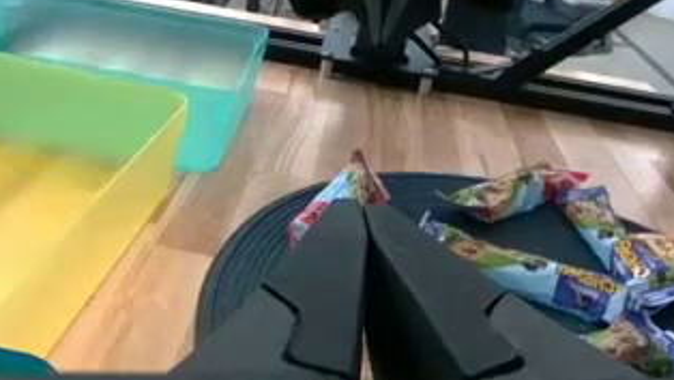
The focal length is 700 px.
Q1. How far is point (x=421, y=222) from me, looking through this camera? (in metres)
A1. About 0.486 m.

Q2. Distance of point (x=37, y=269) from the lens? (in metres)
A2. About 0.278 m.

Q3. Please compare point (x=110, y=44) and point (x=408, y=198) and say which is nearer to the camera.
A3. Point (x=408, y=198).

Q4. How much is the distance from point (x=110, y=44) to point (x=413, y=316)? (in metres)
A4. About 0.644 m.

